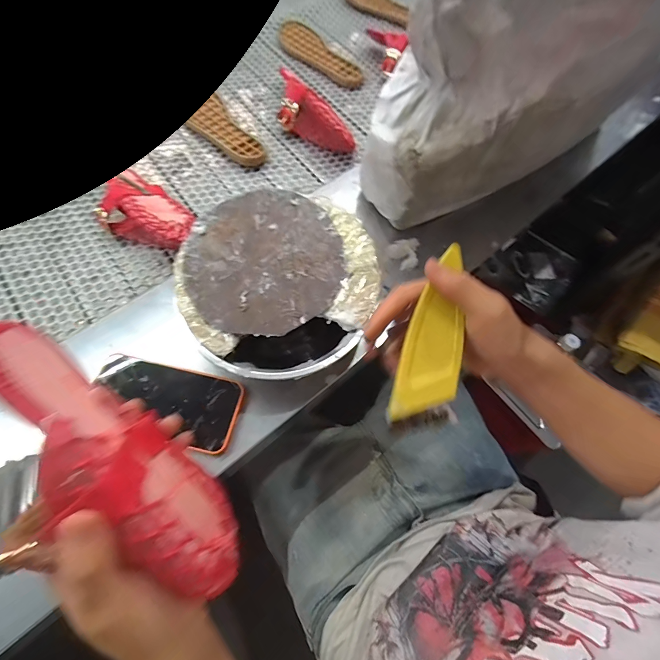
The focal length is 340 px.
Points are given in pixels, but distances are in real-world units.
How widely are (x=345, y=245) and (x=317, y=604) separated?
437 mm

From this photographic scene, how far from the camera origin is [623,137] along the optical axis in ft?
1.931

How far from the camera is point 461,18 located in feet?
0.959

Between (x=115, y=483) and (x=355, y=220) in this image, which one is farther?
(x=355, y=220)

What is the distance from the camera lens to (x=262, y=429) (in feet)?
1.261

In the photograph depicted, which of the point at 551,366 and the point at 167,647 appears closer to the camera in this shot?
the point at 167,647

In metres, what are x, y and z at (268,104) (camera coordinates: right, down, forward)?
(-0.109, -0.397, 0.607)

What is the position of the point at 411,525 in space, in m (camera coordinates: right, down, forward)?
(0.106, 0.254, 0.448)

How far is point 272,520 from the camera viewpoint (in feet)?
1.571

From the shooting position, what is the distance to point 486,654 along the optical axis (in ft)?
0.838

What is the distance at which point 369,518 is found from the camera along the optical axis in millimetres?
452

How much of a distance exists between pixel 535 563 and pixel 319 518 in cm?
24.5

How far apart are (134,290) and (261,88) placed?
441 mm

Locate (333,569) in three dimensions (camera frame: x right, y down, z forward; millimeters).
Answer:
(5, 296, 427)

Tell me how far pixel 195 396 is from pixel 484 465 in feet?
1.309

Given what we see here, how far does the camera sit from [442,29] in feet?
0.981

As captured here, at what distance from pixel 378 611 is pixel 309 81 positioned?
0.802 metres

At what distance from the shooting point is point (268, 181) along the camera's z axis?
21.56 inches

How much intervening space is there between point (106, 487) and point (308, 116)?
58.6 centimetres

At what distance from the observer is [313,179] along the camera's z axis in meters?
0.556

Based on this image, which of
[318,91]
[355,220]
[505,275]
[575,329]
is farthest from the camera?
[575,329]

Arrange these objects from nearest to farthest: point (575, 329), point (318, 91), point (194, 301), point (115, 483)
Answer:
point (115, 483) < point (194, 301) < point (318, 91) < point (575, 329)

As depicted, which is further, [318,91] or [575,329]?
[575,329]
